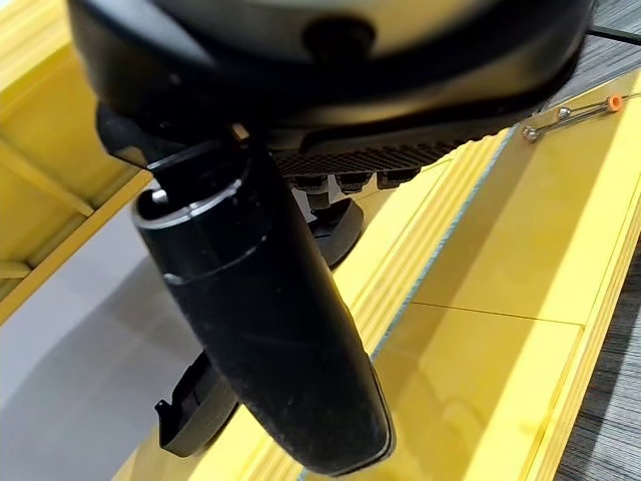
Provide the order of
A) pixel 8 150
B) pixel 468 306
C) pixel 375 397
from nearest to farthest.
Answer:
pixel 375 397 → pixel 8 150 → pixel 468 306

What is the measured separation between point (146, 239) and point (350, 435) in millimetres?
72

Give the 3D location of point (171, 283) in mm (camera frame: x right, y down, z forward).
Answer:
(-30, 7, 62)

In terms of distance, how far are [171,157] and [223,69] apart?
0.75 inches

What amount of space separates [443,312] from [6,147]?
827 mm

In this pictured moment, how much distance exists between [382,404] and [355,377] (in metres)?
0.021

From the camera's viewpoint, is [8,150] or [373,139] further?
[8,150]

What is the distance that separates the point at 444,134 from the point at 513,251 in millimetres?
818

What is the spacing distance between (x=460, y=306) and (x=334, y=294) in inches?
30.25

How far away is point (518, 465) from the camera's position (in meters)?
0.447

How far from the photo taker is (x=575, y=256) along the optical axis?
0.610 m

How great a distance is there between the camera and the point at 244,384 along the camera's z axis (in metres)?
0.069

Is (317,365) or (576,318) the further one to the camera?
(576,318)

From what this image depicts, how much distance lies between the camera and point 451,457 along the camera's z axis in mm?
529

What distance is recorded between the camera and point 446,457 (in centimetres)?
53.6

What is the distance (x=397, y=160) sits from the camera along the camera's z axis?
0.235 ft

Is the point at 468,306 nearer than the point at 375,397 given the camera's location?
No

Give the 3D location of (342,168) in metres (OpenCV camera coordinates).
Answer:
(0.005, -0.020, 0.075)

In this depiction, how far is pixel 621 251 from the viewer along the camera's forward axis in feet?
1.779

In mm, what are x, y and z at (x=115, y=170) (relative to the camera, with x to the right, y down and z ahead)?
(-384, -144, 568)

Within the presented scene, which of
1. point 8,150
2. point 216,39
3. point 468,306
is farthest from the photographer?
point 468,306

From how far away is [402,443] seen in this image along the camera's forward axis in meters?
0.617

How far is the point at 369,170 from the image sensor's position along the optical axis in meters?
0.079
